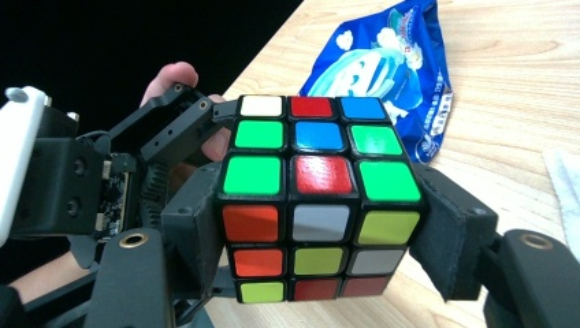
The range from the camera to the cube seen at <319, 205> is 7.6 cm.
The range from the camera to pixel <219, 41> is 103.7 cm.
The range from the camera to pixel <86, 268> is 14.9 cm.
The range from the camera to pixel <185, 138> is 16.2 cm.
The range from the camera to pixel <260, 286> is 9.6 cm.
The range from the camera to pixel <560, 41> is 22.9 cm.
